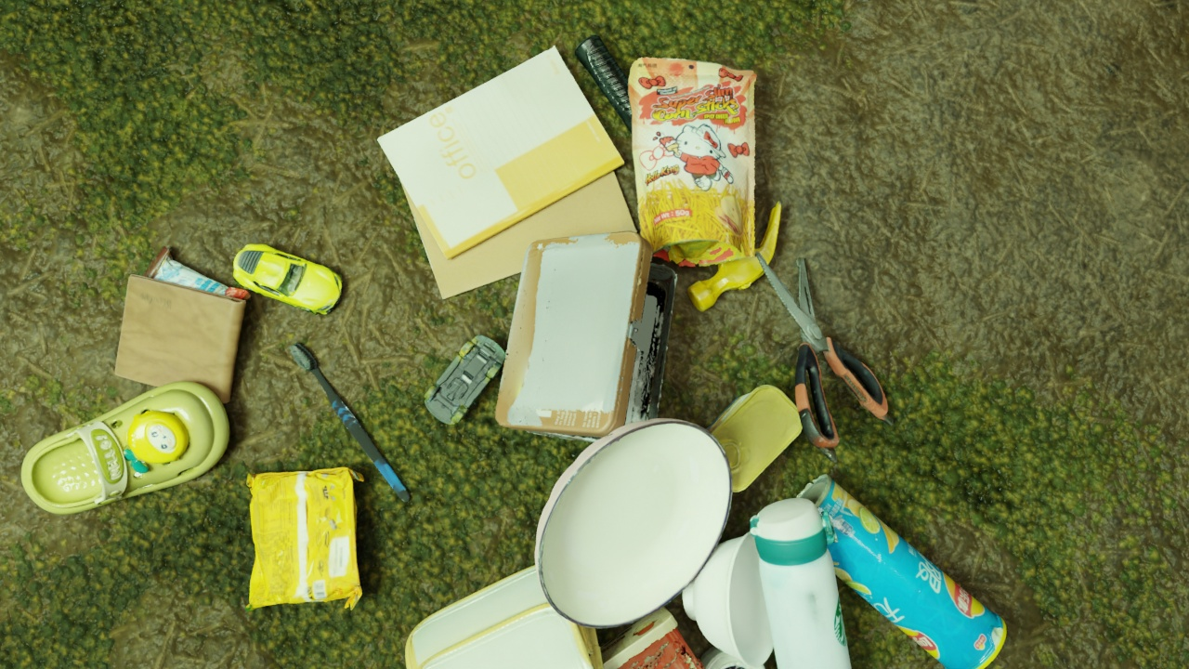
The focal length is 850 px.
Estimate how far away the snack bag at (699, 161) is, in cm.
82.5
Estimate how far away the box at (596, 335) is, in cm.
76.7
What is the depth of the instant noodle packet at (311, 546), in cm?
78.6
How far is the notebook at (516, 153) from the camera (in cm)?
85.9
